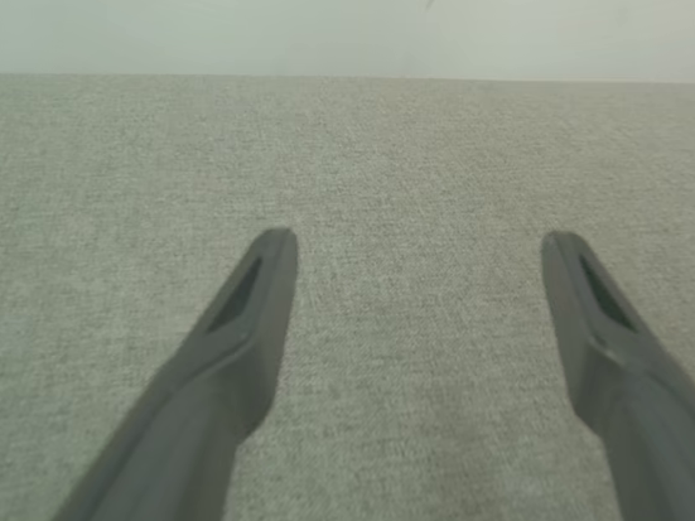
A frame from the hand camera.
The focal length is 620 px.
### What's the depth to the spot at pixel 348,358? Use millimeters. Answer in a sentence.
From the viewpoint of this photo, the spot at pixel 348,358 is 149 mm away.

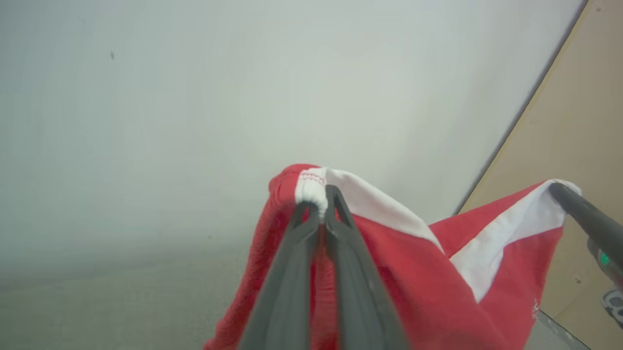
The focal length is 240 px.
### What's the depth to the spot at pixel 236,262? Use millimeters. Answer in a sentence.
From the viewpoint of this photo, the spot at pixel 236,262 is 377 mm away.

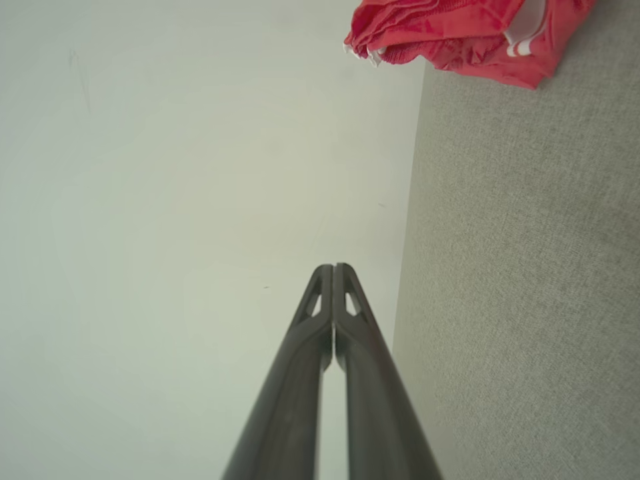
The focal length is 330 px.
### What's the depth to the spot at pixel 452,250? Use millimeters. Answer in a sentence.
From the viewpoint of this photo, the spot at pixel 452,250 is 292 mm away.

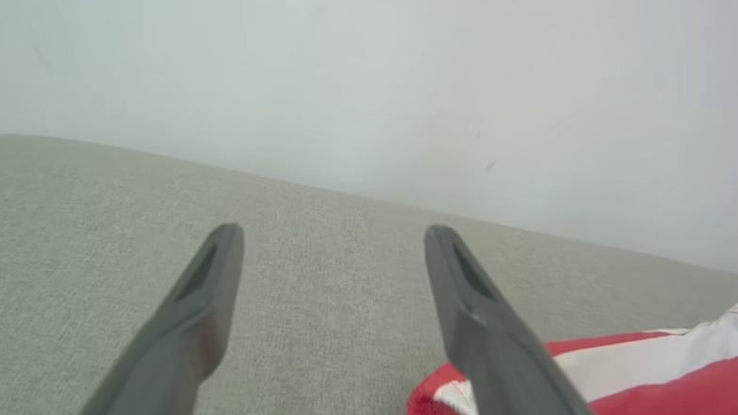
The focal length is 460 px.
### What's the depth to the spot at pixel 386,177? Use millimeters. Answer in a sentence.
From the viewpoint of this photo, the spot at pixel 386,177 is 630 mm away.

